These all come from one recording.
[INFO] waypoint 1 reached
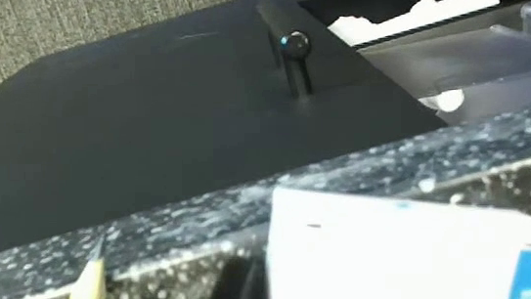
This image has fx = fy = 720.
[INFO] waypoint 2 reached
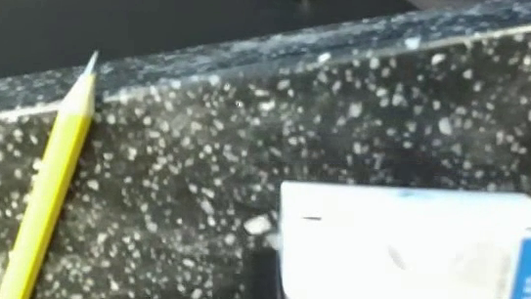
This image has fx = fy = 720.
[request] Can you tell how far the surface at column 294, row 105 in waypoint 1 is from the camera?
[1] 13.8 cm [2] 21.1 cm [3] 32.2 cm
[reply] 3
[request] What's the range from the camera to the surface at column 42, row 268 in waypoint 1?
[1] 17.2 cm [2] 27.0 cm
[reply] 1
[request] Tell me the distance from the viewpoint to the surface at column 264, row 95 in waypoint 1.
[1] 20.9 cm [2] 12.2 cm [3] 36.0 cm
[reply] 3
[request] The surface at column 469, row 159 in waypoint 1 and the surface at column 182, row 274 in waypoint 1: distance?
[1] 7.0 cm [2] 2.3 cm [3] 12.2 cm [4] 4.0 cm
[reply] 1
